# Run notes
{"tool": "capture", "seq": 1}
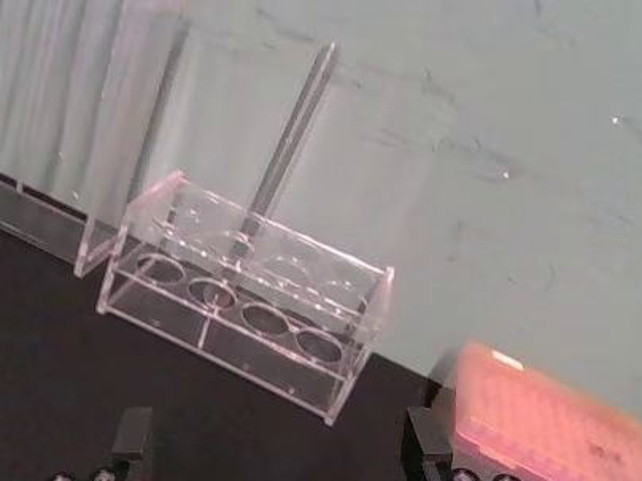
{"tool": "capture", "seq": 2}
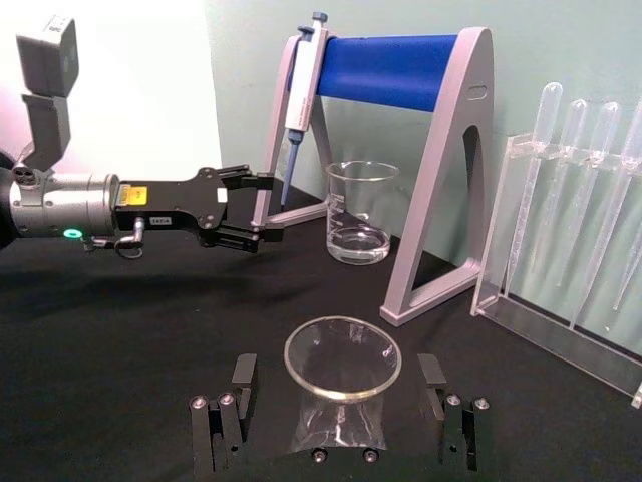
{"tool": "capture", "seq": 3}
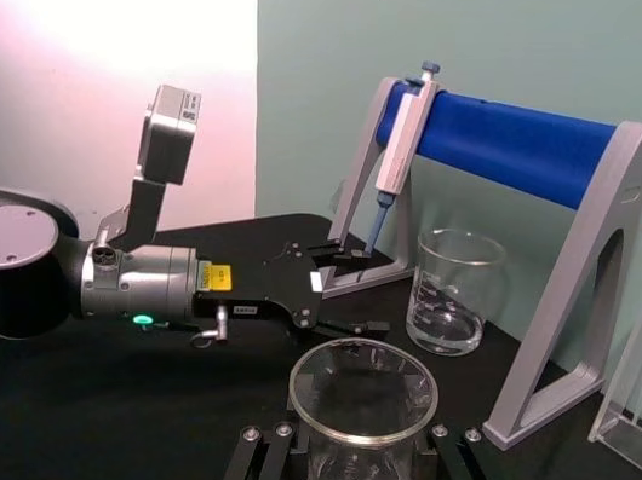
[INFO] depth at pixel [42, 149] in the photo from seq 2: 29.0 centimeters
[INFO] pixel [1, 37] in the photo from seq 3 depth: 80.5 centimeters
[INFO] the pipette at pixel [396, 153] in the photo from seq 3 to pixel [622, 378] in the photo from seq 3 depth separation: 9.8 centimeters
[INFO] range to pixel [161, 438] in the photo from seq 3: 38.2 centimeters
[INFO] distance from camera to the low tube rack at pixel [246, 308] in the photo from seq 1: 41.6 centimeters
